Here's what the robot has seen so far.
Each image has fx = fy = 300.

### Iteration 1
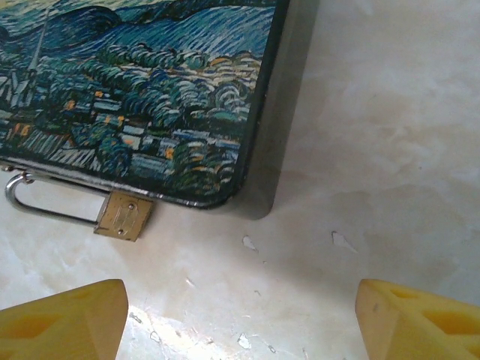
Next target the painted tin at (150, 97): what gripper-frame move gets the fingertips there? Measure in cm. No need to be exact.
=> Shift 3 centimeters to the left, 5 centimeters up and 4 centimeters forward.

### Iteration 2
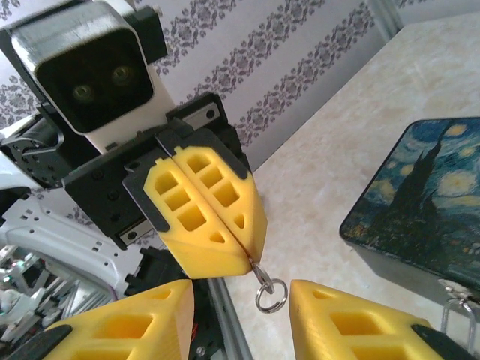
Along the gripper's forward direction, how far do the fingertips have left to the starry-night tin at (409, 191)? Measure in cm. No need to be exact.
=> Something like 19 centimeters.

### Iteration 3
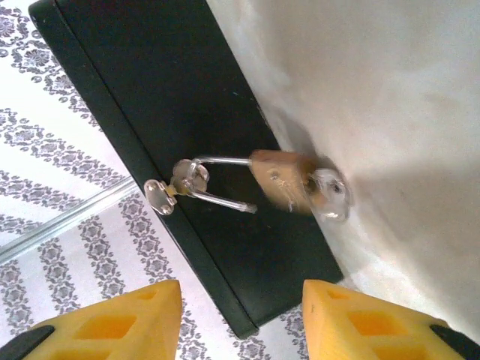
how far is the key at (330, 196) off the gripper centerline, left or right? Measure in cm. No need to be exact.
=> 3 centimeters to the right, more or less.
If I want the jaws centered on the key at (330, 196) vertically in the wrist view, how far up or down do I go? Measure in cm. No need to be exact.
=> Around 2 centimeters up, I think.
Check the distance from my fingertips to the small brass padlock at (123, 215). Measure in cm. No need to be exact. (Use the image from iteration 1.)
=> Close to 11 centimeters.
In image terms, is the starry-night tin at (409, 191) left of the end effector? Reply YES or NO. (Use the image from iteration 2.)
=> NO.
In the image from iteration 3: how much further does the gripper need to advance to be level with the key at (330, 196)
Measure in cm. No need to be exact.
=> About 3 centimeters, forward only.
